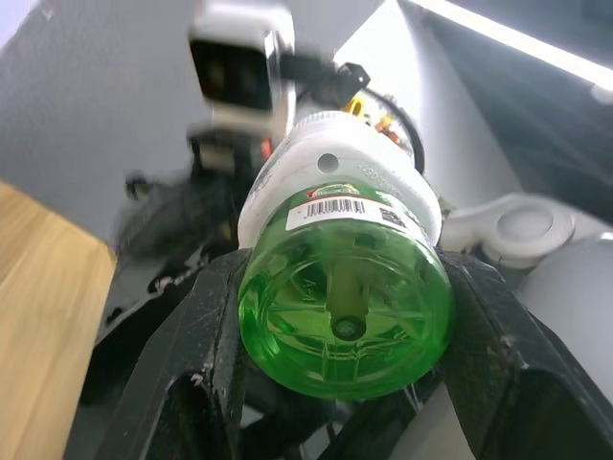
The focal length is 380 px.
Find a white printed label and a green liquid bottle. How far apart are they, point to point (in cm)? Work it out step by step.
White printed label: pixel (329, 208), depth: about 7.7 cm
Green liquid bottle: pixel (346, 301), depth: about 7.6 cm
Gap across the image: about 1.9 cm
Depth gap = 7.7 - 7.6 = 0.1 cm
Straight-line distance = sqrt(gap across the image^2 + depth gap^2) = sqrt(1.9^2 + 0.1^2) = 1.9 cm
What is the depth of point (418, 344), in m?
0.078
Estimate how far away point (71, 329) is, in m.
0.390
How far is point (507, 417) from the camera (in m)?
0.062
